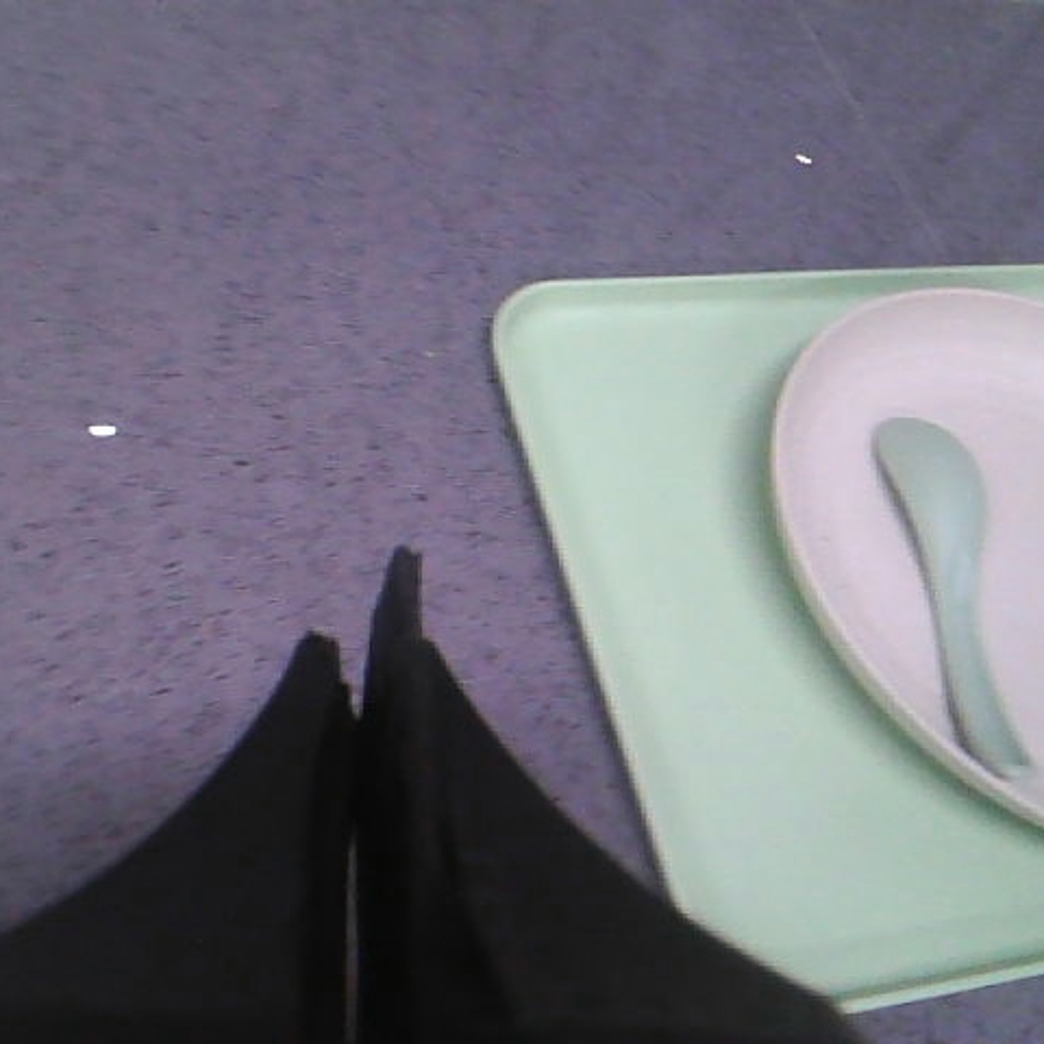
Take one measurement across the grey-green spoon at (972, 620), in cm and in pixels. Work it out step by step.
True size ≈ 13.1 cm
Opposite edges: (915, 419), (1017, 774)
Size in the image = √((1017 - 915)² + (774 - 419)²) = 369 px
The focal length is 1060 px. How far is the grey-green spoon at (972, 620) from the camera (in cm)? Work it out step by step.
Depth = focal length · true size / size in the image = 1060 · 13.1 / 369 = 37.6 cm
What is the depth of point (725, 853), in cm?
32.2
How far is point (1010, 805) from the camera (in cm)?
32.2
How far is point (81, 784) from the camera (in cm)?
30.6
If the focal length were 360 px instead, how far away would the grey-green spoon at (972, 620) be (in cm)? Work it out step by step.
Depth = focal length · true size / size in the image = 360 · 13.1 / 369 = 12.8 cm
